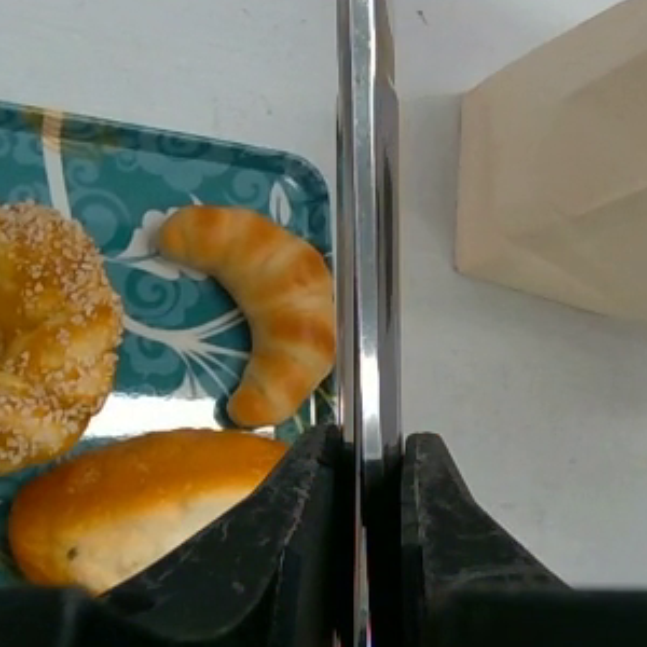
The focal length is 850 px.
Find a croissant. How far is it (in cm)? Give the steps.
Location: (272, 270)
Endpoints: (222, 207), (303, 400)
Size in the image = sqrt((303 - 222)^2 + (400 - 207)^2) = 209 px
True size ≈ 10.5 cm
Distance = focal length * true size / size in the image = 850 * 10.5 / 209 = 42.7 cm
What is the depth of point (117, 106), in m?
0.437
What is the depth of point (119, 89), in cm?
43.8
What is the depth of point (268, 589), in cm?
7.9
